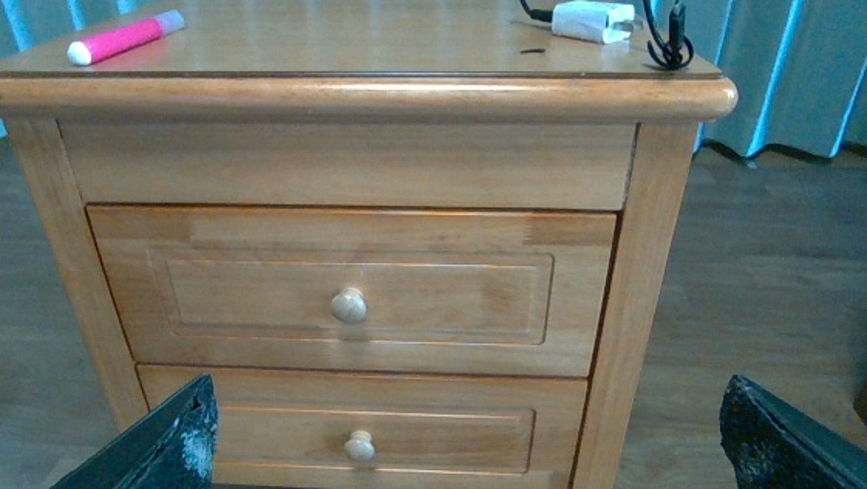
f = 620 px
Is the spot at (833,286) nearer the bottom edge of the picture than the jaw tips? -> No.
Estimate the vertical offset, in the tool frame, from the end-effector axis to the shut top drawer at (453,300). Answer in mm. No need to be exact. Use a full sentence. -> The gripper's vertical error to the shut top drawer at (453,300), expressed in its own frame, is 188 millimeters down.
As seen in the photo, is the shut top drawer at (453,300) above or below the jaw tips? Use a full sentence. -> In the photo, the shut top drawer at (453,300) is above the jaw tips.
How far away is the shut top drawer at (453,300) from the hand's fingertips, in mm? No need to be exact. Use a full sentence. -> From the fingertips, the distance to the shut top drawer at (453,300) comes to 353 millimeters.
